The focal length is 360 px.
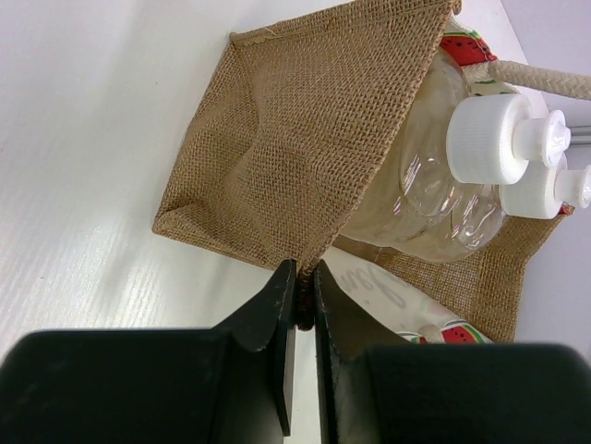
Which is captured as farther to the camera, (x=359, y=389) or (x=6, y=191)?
(x=6, y=191)

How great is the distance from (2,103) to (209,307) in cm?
16.2

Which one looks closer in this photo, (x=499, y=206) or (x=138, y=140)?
(x=499, y=206)

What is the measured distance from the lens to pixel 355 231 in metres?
0.150

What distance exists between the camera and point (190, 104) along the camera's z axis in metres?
0.225

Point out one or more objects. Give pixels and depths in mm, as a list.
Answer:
- canvas bag [314,129]: 141 mm

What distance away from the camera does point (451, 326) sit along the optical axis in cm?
23.4

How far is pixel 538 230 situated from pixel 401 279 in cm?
9.8

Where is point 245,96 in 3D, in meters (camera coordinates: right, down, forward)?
(-0.031, -0.072, 0.205)

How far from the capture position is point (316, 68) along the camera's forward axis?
157mm

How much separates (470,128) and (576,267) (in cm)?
69.5

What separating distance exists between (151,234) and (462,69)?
18.8 centimetres

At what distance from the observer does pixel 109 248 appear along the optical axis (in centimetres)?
20.5

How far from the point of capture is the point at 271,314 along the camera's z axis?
89 millimetres

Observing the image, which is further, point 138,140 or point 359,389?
point 138,140

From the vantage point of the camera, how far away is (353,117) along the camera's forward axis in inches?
5.15

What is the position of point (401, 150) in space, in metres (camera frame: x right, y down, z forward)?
(0.036, -0.026, 0.128)

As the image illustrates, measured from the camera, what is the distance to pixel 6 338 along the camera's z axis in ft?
0.587
